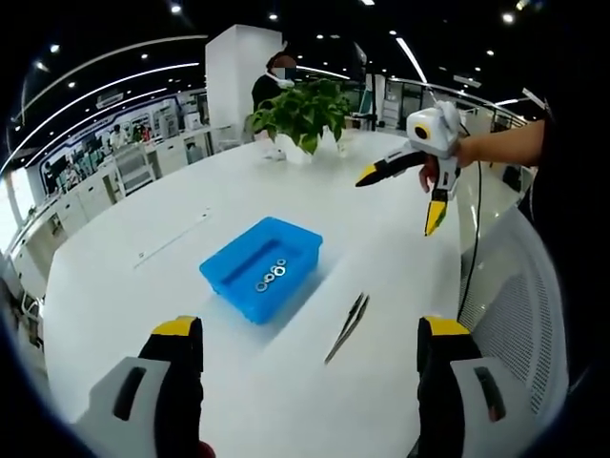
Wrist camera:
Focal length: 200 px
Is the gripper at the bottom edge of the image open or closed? The gripper at the bottom edge of the image is open.
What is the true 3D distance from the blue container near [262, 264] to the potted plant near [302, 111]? 0.509 m.
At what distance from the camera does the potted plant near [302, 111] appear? 0.577 m.
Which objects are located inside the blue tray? Several small metal rings are located inside the blue tray.
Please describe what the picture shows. The picture shows a white table holding a blue tray with small metal rings, a pair of tweezers and a potted plant, with a hand holding a second gripper on the right and a person in the background of a large indoor room.
